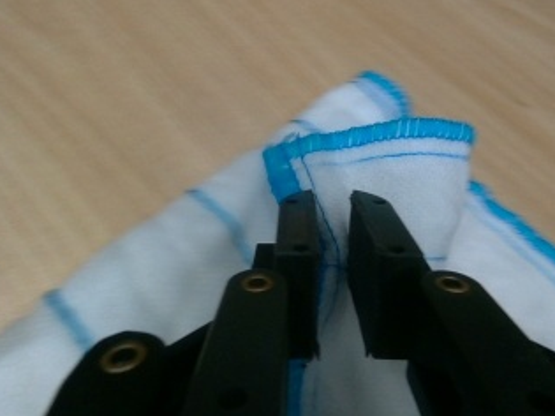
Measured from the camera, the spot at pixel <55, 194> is 0.12 meters away.
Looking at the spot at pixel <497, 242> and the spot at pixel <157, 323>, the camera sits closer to the spot at pixel <157, 323>.
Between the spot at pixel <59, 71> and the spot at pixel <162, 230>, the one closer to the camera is the spot at pixel <162, 230>.
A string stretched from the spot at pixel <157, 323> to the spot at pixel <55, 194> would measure 0.06 meters.
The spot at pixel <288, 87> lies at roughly 0.16 meters from the camera.
